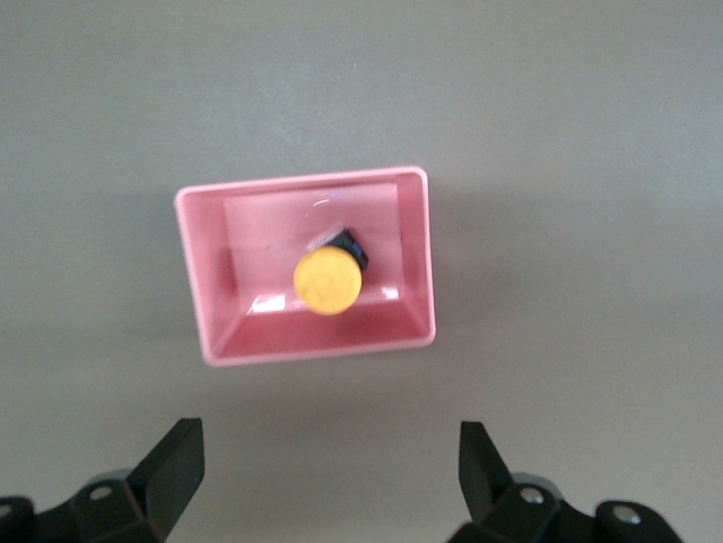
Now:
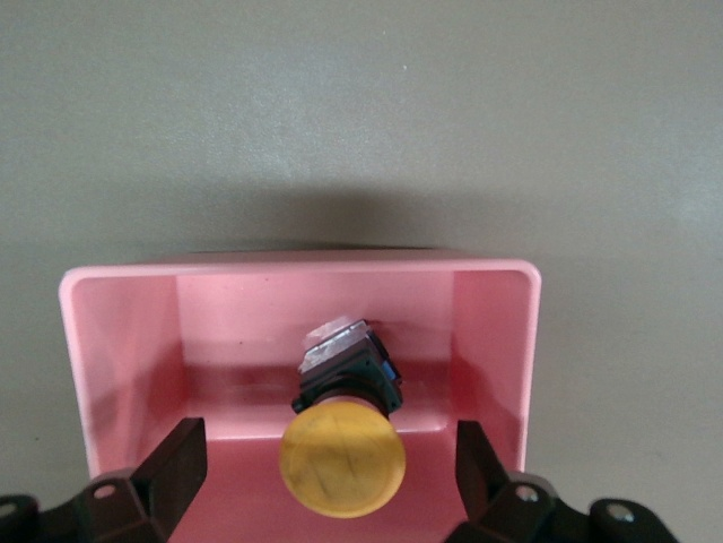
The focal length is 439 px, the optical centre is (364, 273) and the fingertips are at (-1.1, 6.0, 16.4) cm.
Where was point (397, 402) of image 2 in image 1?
[363, 265]
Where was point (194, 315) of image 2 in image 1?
[237, 231]
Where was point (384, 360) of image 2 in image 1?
[354, 243]
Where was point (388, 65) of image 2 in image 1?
[344, 64]
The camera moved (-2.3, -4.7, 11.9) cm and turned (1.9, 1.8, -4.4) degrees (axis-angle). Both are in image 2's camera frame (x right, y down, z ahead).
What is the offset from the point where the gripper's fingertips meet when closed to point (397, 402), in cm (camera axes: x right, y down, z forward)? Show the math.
In image 1: (363, 265)
Lens distortion: small
Corrected for the turn = (363, 265) rotated by (-1.9, -1.8, 4.4) degrees = (349, 279)
Disparity in y = 279 - 402 = -123 px
Pixels from centre = 279 - 273 = 6 px
Depth = (focal length * move down - pixels from centre * move ahead) / disparity = (439 * (-4.7) - 6 * 11.9) / (-123) = (-2063.3 - 71.4) / (-123) = -2134.7 / (-123) = 17.4 cm
Right of the camera = (x - centre x) * depth / focal length = (397 - 364) * 17.4 / 439 = 1.3 cm
Down from the camera = (y - centre y) * depth / focal length = (402 - 273) * 17.4 / 439 = 5.1 cm
From the fingertips = (right, down, depth) - fingertips = (1.3, 5.1, 17.4) - (-1.1, 6.0, 16.4) = (2.4, -0.9, 1.0) cm
Would closing now pinch that exact spot? maybe
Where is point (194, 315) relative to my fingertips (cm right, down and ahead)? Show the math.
In image 1: (237, 231)
Lens distortion: small
Corrected for the turn = (237, 231) rotated by (-1.9, -1.8, 4.4) degrees = (225, 235)
Disparity in y = 235 - 315 = -80 px
Pixels from centre = 235 - 273 = -38 px
Depth = (focal length * move down - pixels from centre * move ahead) / disparity = (439 * (-4.7) - (-38) * 11.9) / (-80) = (-2063.3 - (-452.2)) / (-80) = -1611.1 / (-80) = 20.1 cm
Right of the camera = (x - centre x) * depth / focal length = (194 - 364) * 20.1 / 439 = -7.8 cm
Down from the camera = (y - centre y) * depth / focal length = (315 - 273) * 20.1 / 439 = 1.9 cm
From the fingertips = (right, down, depth) - fingertips = (-7.8, 1.9, 20.1) - (-1.1, 6.0, 16.4) = (-6.7, -4.1, 3.7) cm
Would closing now pinch that exact spot? no
